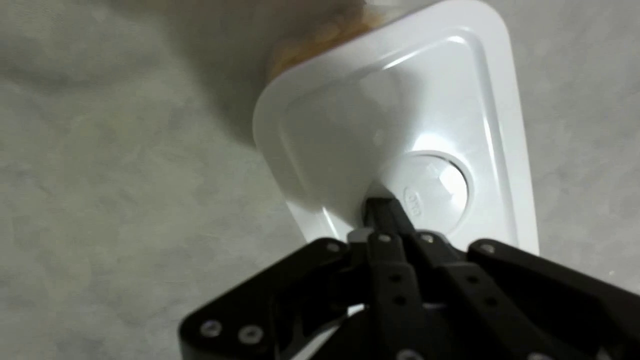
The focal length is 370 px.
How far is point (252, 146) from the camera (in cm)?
32.5
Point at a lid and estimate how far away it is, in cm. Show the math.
Position in the image: (390, 118)
Edges: (265, 159), (522, 122)
Size in pixels = √((522 − 265)² + (159 − 122)²) = 260 px
Real size ≈ 11.2 cm
Depth = focal length × real size / size in pixels = 370 × 11.2 / 260 = 15.9 cm
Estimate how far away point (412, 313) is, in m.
0.08
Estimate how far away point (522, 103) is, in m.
0.34
